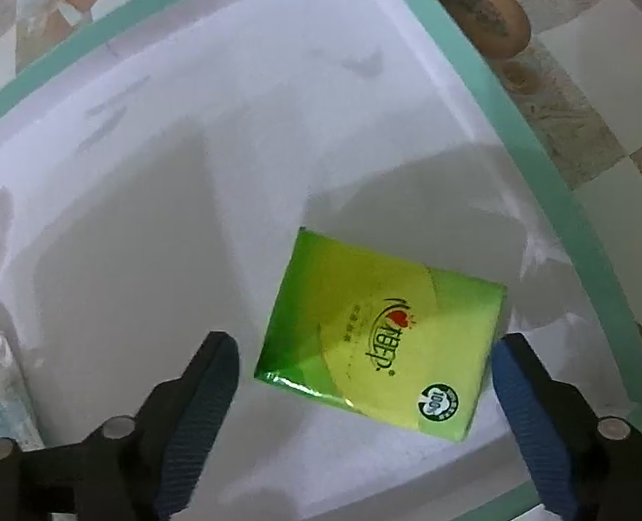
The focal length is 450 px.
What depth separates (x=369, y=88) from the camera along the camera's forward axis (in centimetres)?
16.1

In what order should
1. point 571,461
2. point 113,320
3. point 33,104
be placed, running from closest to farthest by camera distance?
point 571,461 → point 113,320 → point 33,104

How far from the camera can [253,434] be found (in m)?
0.14

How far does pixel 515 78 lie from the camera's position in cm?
15.6

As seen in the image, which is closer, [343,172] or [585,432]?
[585,432]

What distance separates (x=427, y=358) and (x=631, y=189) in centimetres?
10.6

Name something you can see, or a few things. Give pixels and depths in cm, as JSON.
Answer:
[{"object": "green tissue pack", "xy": [379, 344], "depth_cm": 11.8}]

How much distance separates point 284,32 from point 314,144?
0.06 m

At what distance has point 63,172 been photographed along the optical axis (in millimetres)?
180

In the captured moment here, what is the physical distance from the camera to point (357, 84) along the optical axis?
0.531ft

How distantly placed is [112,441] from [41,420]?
0.417 ft

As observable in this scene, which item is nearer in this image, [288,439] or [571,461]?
[571,461]

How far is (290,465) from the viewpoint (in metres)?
0.14

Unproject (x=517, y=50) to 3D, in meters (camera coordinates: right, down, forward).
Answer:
(0.081, -0.087, 0.159)

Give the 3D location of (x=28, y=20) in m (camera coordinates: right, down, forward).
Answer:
(-0.200, -0.151, 0.218)

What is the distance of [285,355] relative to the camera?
12.2cm

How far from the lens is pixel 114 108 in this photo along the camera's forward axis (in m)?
0.18

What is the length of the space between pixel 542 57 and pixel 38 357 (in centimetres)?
25.1
